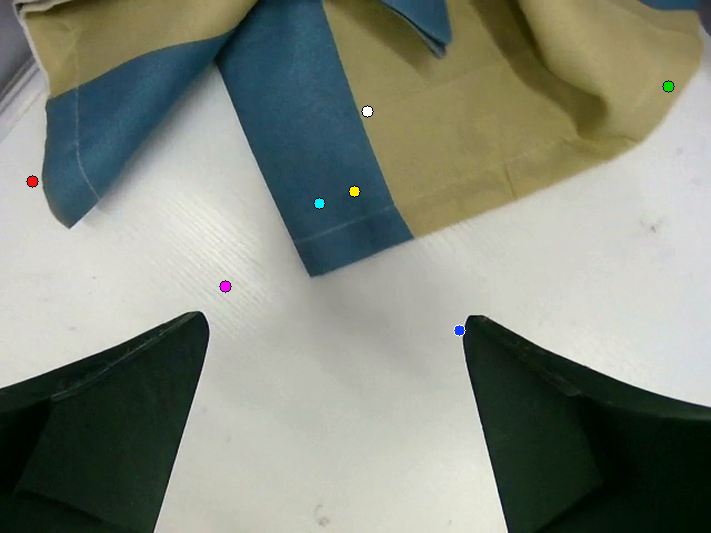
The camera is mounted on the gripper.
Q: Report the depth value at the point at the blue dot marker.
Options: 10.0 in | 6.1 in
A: 10.0 in
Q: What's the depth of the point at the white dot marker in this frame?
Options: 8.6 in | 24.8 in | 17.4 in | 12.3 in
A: 8.6 in
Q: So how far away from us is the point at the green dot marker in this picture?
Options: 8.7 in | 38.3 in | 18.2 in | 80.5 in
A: 8.7 in
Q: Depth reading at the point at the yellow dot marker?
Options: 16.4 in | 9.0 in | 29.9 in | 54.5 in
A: 9.0 in
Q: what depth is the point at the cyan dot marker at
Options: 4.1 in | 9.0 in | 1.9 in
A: 9.0 in
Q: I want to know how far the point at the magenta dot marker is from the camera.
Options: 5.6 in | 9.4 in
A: 9.4 in
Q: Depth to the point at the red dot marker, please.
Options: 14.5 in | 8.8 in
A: 8.8 in
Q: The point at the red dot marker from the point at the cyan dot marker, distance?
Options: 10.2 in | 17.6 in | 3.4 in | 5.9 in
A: 5.9 in
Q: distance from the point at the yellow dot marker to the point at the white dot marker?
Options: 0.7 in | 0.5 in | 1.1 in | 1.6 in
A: 1.6 in
